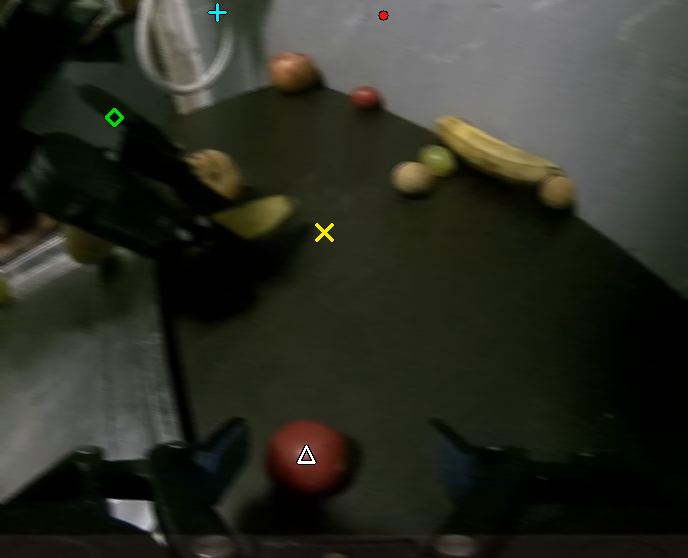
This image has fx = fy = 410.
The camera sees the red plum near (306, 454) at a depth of 15.0 centimetres.
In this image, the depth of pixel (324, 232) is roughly 29.3 centimetres.
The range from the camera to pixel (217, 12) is 65.7 centimetres.
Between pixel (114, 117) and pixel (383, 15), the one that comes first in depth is pixel (114, 117).
